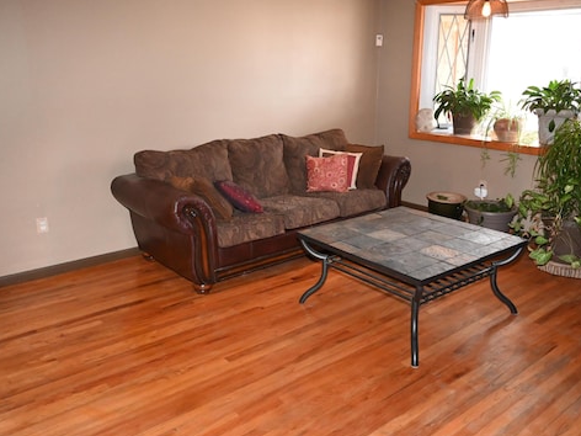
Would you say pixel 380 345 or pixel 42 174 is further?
pixel 42 174

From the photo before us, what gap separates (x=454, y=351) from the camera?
2875 mm

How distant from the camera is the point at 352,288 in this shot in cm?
367

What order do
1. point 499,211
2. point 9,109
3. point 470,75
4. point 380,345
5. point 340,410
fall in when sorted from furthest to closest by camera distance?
point 470,75
point 499,211
point 9,109
point 380,345
point 340,410

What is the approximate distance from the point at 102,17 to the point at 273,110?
5.64 ft

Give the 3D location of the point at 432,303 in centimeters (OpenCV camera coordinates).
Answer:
(95, 57, 345)

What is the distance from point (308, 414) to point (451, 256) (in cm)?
116

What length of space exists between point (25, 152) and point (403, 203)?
12.1 ft

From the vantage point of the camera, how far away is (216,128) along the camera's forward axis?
15.0 ft

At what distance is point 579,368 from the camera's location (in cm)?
270

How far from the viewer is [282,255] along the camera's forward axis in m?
4.03

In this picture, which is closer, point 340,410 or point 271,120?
point 340,410

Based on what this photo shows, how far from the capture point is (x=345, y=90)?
543cm

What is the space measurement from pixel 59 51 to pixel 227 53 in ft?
4.48

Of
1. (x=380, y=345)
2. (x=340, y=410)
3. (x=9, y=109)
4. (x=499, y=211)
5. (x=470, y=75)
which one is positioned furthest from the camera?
(x=470, y=75)

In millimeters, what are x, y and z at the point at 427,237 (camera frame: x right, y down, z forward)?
(850, 117, 3188)

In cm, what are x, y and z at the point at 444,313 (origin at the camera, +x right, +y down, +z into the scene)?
(99, 61, 332)

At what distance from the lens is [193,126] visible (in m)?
4.42

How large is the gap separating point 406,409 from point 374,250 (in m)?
0.90

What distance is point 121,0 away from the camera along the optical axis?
3.83 meters

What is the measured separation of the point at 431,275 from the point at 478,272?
2.14 ft

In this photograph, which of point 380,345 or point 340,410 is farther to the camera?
point 380,345

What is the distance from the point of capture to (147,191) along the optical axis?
141 inches
